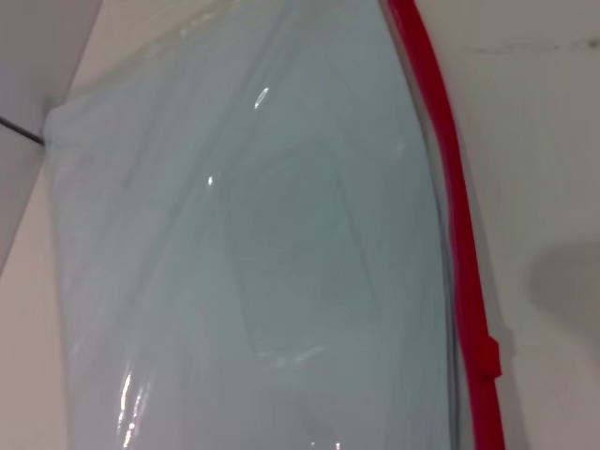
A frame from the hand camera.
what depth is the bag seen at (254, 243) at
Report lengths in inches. 10.6
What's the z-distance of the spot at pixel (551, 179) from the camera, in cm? 22.1
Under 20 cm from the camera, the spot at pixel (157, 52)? Nope
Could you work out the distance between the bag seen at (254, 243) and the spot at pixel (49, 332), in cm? 14.0
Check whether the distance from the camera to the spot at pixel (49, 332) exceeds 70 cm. Nope
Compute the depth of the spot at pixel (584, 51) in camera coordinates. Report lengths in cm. 22.8
